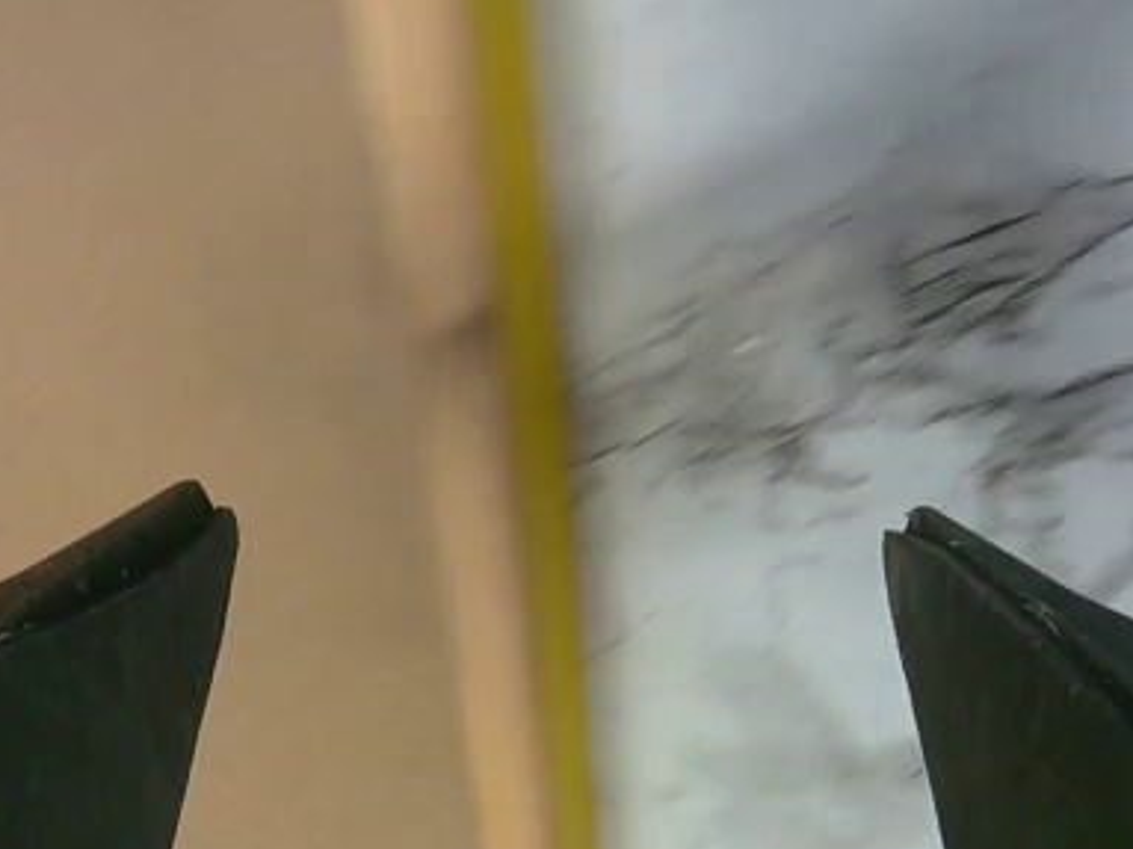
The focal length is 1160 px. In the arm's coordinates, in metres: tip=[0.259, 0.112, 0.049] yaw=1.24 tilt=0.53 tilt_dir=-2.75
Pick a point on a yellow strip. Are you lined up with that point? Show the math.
Yellow strip: at (536, 433)
Where the gripper would land: (655, 400)
Gap right in the image ≈ -0.019 m
Gap up in the image ≈ -0.007 m
Image right, in the arm's axes = (cos(yaw), sin(yaw)) = (cos(1.24), sin(1.24)) = (0.325, 0.946)
Image up, in the arm's axes = (-sin(yaw), cos(yaw)) = (-0.946, 0.325)
Move = gap right × image right + gap up × image up = -0.019 × (0.325, 0.946) + (-0.007) × (-0.946, 0.325) = (0.000, -0.020) m
Target = tip + move = (0.259, 0.112) + (0.000, -0.020) = (0.259, 0.092) m
Length of the move = √(0.000² + (-0.020)²) = 0.02000 m
Lined up (within 0.02 m)? 0.02000 ≥ 0.02, so no
